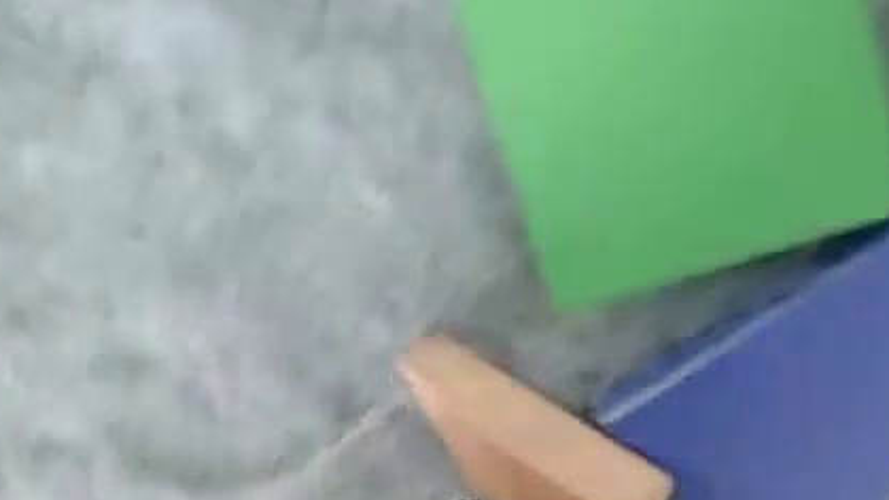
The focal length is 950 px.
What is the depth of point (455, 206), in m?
0.106
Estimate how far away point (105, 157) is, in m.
0.105
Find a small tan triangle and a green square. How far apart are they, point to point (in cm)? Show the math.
Small tan triangle: pixel (552, 473), depth ≈ 11.3 cm
Green square: pixel (669, 37), depth ≈ 8.9 cm
Offset across the image ≈ 4.4 cm
Depth offset = 11.3 − 8.9 = 2.4 cm
Total distance = √(offset across the image² + depth offset²) = √(4.4² + 2.4²) = 5.0 cm
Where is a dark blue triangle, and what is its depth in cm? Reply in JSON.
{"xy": [779, 418], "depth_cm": 11.0}
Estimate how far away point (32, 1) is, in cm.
9.7
